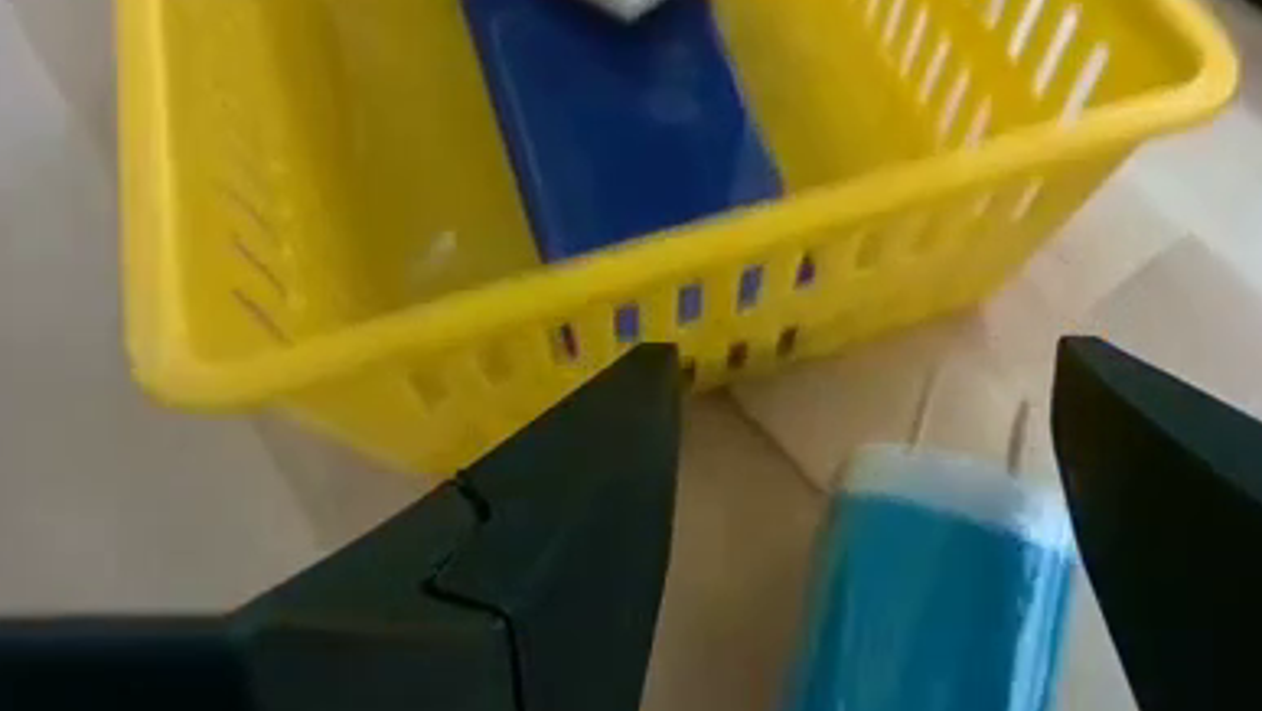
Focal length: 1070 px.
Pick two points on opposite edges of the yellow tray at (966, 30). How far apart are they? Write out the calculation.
Real size ≈ 12.0 cm
Opposite edges: (119, 55), (1231, 55)
Size in pixels = 1231 - 119 = 1112 px
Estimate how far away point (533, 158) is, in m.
0.140
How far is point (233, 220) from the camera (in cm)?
11.4
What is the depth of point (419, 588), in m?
0.061
